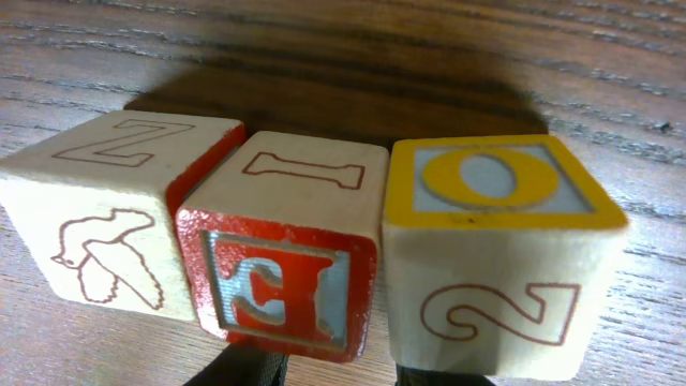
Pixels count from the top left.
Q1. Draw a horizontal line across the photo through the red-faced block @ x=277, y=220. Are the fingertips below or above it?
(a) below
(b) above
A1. a

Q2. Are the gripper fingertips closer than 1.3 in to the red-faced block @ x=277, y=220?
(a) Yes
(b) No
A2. b

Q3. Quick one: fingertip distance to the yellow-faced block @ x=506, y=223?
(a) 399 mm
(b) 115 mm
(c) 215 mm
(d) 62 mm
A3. d

